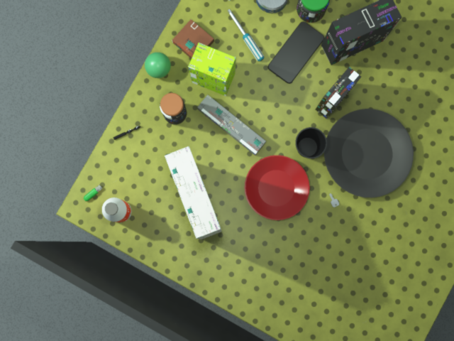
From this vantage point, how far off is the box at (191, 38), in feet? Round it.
6 feet.

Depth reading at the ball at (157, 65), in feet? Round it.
6 feet.

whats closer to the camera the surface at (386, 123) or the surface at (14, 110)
The surface at (386, 123).

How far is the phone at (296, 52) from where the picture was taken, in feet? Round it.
6 feet.

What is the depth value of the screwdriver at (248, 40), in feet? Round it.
6 feet.

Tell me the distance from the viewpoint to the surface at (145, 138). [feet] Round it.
6 feet.

